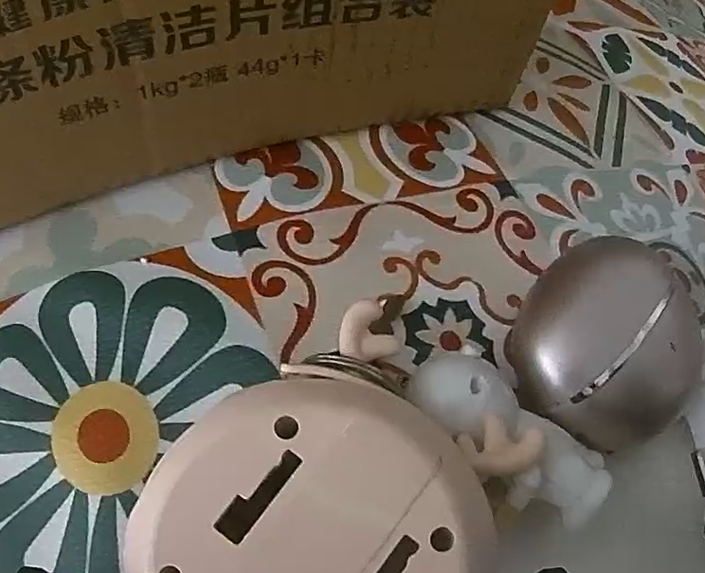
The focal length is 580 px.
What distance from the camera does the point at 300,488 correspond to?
0.306 feet

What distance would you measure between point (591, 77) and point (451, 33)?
0.107 m

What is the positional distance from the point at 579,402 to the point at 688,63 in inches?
9.88

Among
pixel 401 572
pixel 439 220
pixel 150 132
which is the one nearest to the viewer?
pixel 401 572

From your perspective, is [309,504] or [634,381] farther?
[634,381]

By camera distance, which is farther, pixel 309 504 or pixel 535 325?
pixel 535 325

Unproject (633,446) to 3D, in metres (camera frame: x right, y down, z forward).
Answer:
(0.079, 0.040, 0.144)

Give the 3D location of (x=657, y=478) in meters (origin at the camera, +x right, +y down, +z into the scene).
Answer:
(0.086, 0.048, 0.140)

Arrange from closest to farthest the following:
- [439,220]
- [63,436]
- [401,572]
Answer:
[401,572] < [63,436] < [439,220]

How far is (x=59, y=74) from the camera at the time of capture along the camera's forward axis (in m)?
0.120

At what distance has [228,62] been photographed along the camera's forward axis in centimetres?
14.2

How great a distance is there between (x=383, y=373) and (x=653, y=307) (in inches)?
2.92

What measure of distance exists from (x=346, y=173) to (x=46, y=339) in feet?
0.330

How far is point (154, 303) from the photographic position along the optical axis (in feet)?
0.485

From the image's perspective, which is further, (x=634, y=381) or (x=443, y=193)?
(x=443, y=193)

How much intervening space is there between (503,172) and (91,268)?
13.3cm

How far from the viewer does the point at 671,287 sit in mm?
140

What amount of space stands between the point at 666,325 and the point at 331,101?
0.369 feet

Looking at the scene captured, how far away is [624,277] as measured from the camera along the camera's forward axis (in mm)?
139

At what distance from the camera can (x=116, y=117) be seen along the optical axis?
141 millimetres

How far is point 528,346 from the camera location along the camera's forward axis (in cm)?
13.4

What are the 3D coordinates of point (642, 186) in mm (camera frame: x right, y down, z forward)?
(110, -43, 201)

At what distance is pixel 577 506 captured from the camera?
4.45 inches
